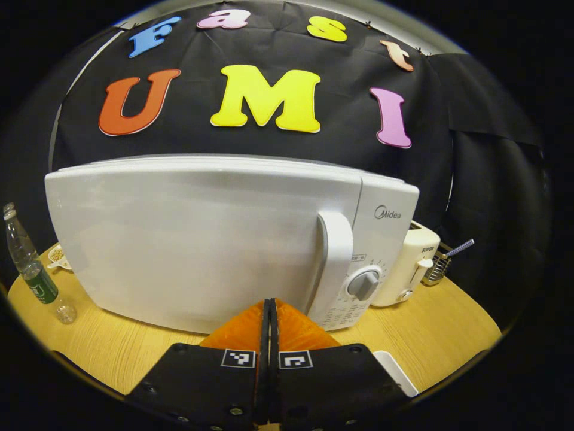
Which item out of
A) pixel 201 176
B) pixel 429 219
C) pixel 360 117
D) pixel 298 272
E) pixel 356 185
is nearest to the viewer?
pixel 201 176

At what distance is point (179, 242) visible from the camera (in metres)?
0.126

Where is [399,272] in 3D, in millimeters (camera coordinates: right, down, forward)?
(180, 101, 255)

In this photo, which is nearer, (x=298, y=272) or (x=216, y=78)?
(x=298, y=272)

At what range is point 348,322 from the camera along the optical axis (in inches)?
8.69

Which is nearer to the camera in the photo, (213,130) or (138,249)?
(138,249)

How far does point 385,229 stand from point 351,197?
0.053m

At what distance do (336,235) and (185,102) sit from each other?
62.5cm

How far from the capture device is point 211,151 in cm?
51.1

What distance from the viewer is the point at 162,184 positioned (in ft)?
0.355

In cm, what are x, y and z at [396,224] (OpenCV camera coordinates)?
(10.1, 0.9, 15.5)

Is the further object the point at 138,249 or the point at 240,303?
the point at 240,303

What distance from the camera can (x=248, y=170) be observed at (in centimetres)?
11.6

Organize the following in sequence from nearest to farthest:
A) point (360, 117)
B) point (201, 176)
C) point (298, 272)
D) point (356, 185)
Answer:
1. point (201, 176)
2. point (356, 185)
3. point (298, 272)
4. point (360, 117)

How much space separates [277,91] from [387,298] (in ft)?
2.241

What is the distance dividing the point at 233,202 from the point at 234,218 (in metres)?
0.013

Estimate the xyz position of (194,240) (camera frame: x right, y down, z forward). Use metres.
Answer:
(-0.068, 0.021, 0.127)

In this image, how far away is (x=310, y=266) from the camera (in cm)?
15.2

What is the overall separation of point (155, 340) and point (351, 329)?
0.290 metres

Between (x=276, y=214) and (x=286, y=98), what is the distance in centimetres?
56.8

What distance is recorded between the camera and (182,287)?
0.142 metres

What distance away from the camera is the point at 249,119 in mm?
508

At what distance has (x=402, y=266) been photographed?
25.0 cm
